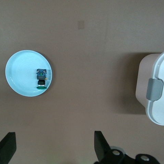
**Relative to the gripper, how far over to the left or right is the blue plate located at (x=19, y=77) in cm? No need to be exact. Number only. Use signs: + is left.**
17

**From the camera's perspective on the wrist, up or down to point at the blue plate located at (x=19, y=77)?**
up

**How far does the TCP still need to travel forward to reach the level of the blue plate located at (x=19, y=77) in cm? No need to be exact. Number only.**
38

